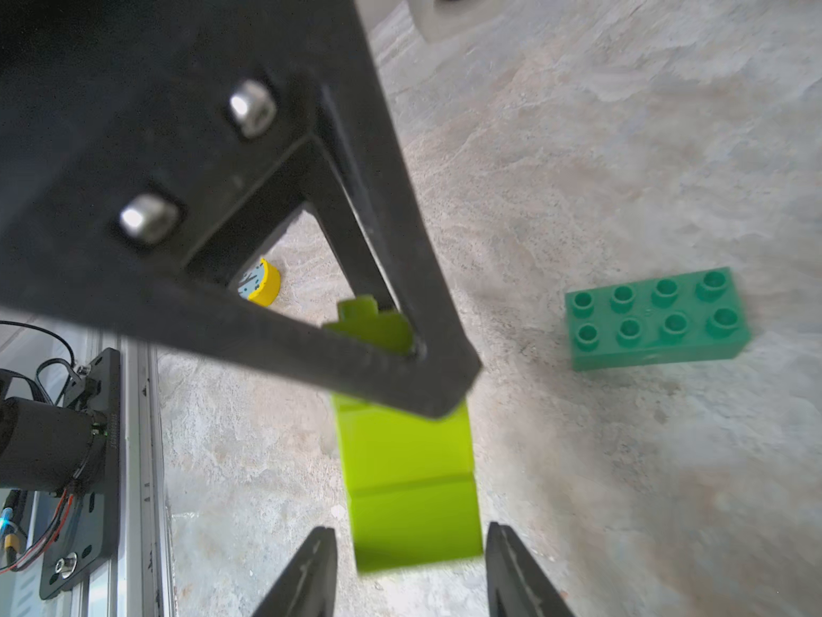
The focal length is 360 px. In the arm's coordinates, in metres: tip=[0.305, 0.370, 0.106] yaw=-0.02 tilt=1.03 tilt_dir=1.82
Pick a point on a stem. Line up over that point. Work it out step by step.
Stem: at (412, 468)
Where the gripper would land: (410, 540)
Gap right in the picture ≈ 0.008 m
Gap up in the picture ≈ 0.013 m
Picture right, in the arm's axes = (cos(yaw), sin(yaw)) = (cos(-0.02), sin(-0.02)) = (1.000, -0.020)
Picture up, in the arm's axes = (-sin(yaw), cos(yaw)) = (0.020, 1.000)
Move = gap right × picture right + gap up × picture up = 0.008 × (1.000, -0.020) + 0.013 × (0.020, 1.000) = (0.008, 0.013) m
New position = tip + move = (0.305, 0.370) + (0.008, 0.013) = (0.313, 0.383) m
Length of the move = √(0.008² + 0.013²) = 0.015 m
Lined up to begin with (within 0.02 m)? 0.015 < 0.02, so yes
